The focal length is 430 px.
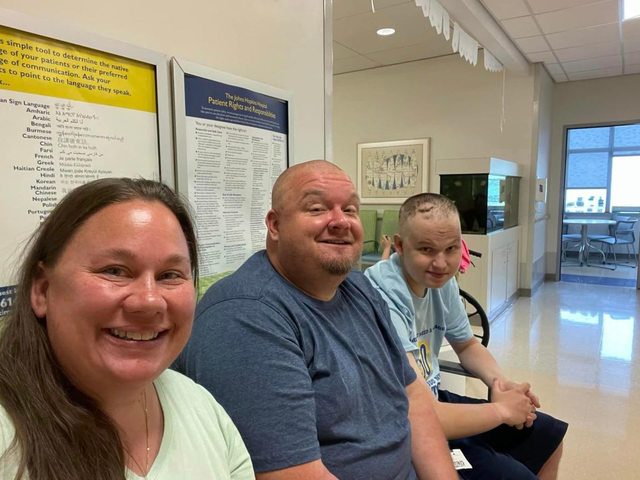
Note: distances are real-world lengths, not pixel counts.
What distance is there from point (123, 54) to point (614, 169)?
10.3 metres

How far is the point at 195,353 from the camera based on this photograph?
97cm

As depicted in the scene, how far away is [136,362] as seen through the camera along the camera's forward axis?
0.68 meters

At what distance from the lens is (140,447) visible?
0.74 meters

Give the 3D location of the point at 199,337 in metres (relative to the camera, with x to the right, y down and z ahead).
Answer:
(-0.27, 0.22, 0.97)

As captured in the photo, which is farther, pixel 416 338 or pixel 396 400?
pixel 416 338

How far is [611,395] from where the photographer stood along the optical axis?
2.89 m

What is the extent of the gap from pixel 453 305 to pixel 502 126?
4.41 meters

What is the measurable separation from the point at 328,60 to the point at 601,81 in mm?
5906

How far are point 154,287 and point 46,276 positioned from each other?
16 cm

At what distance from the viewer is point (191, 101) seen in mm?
1236

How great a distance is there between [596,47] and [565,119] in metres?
1.64

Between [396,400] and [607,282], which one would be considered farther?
[607,282]

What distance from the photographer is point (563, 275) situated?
281 inches

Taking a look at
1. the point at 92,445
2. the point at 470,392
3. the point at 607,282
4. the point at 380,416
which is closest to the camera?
the point at 92,445

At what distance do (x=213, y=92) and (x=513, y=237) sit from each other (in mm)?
4806

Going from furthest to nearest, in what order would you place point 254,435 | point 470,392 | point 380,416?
1. point 470,392
2. point 380,416
3. point 254,435

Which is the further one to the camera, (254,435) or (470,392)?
(470,392)

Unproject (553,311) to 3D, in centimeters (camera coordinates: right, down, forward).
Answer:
(268, 82, 494)

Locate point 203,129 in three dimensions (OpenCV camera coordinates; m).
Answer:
(-0.34, -0.33, 1.27)

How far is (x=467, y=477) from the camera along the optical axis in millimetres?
1422

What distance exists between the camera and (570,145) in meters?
9.40

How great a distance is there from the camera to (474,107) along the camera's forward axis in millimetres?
5464
